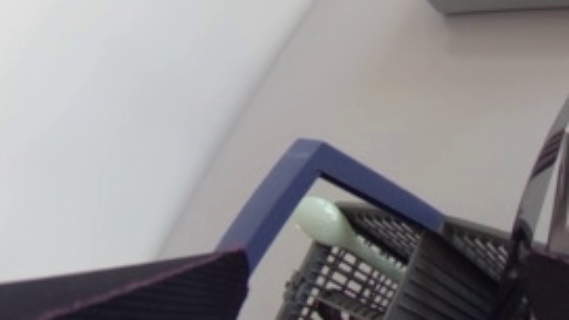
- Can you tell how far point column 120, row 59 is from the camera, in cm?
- 63.8 centimeters
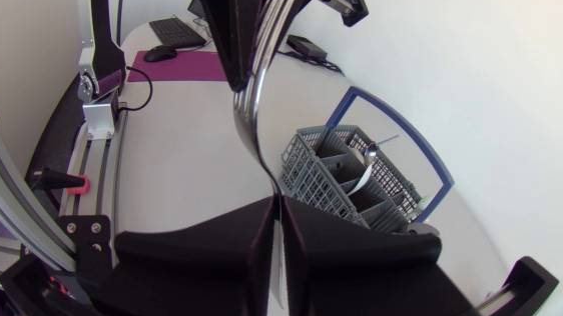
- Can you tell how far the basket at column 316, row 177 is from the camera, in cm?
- 31.8 centimeters
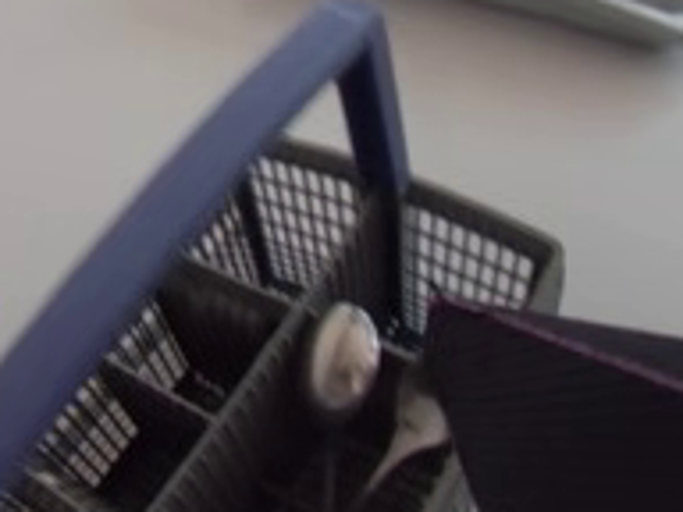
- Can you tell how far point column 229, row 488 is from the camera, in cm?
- 27.9 centimeters
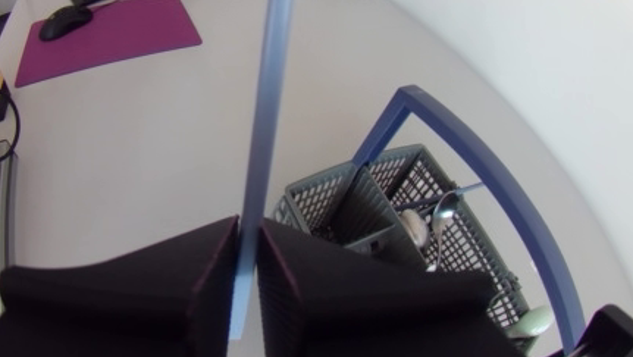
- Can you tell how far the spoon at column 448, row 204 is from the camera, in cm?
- 27.6 centimeters
